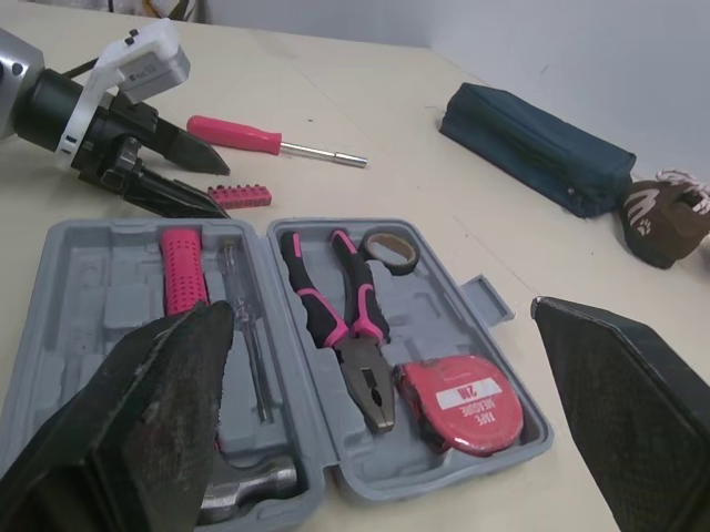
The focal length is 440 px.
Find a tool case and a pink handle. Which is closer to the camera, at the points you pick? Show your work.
Tool case: pixel (100, 285), depth ≈ 23.2 cm
Pink handle: pixel (215, 132), depth ≈ 38.5 cm
Comparison: 23.2 < 38.5
Answer: tool case
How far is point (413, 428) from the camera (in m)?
0.21
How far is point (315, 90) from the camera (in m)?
0.56
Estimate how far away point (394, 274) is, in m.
0.30
